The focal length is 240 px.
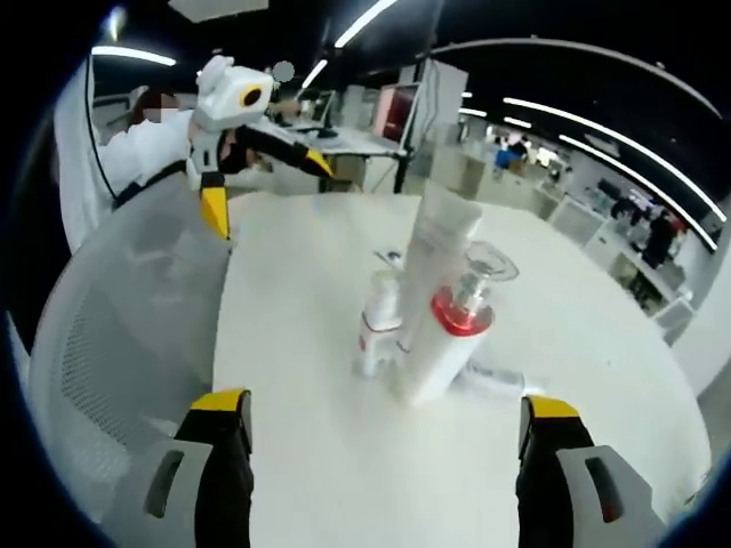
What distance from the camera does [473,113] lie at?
3854 mm

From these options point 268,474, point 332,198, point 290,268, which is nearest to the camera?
point 268,474

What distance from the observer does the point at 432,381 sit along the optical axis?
0.187 metres

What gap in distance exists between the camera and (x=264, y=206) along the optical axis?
1.744 feet

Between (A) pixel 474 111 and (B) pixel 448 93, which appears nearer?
(B) pixel 448 93

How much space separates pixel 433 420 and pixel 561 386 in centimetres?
21.0

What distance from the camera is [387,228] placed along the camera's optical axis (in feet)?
1.688

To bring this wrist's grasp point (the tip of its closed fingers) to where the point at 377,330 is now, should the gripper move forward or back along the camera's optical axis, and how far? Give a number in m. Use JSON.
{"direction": "forward", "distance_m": 0.062}

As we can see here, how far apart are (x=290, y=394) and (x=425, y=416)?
13.6 centimetres

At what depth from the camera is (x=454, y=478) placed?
0.537 feet

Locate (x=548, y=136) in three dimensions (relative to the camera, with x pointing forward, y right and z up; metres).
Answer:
(3.208, 3.298, 2.931)

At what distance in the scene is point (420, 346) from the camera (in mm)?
180

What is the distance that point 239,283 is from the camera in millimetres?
314

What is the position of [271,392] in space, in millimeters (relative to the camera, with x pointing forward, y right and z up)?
(206, -109, -107)

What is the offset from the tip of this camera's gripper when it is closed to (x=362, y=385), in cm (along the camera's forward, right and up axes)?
(10.6, -3.0, -4.8)

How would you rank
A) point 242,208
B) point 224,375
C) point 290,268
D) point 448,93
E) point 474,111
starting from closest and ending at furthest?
point 224,375
point 290,268
point 242,208
point 448,93
point 474,111

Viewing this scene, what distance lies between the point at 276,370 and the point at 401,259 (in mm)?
280

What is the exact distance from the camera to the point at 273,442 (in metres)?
0.168

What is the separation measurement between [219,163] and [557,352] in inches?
20.55

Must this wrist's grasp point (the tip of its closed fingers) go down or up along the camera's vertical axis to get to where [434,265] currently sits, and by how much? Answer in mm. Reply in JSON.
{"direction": "up", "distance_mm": 70}

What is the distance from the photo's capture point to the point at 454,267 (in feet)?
0.539

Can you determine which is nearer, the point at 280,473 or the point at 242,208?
the point at 280,473

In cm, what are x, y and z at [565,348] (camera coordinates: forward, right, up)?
(31.2, 31.4, -10.8)

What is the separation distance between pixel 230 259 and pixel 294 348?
0.224m

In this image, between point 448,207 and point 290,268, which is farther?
point 290,268

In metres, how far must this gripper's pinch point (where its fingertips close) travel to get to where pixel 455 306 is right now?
0.060

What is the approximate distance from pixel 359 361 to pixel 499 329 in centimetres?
22.1
